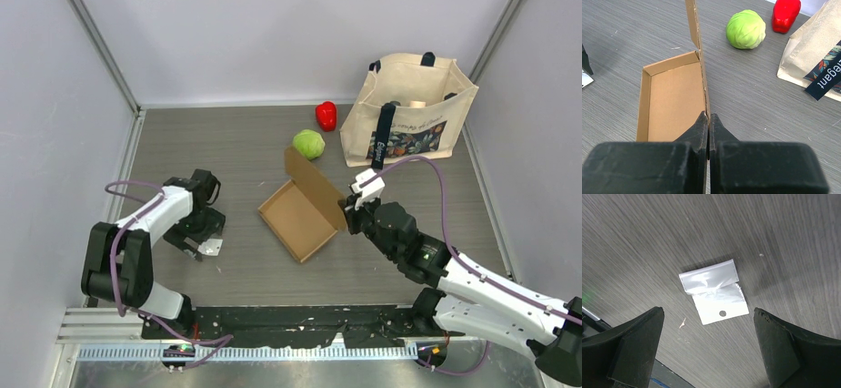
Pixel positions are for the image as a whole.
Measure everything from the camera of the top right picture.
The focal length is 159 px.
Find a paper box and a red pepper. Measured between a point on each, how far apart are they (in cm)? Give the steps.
Paper box: pixel (675, 101), depth ~ 33.5 cm
Red pepper: pixel (785, 15), depth ~ 42.1 cm
Gap in the image plane ~ 35.7 cm
Depth gap = 42.1 - 33.5 = 8.6 cm
Total distance = sqrt(gap in the image plane**2 + depth gap**2) = sqrt(35.7**2 + 8.6**2) = 36.7 cm
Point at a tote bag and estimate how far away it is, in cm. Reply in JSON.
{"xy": [812, 52], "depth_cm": 30.6}
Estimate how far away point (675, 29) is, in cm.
46.1
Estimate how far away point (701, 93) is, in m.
0.328
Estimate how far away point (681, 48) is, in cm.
43.2
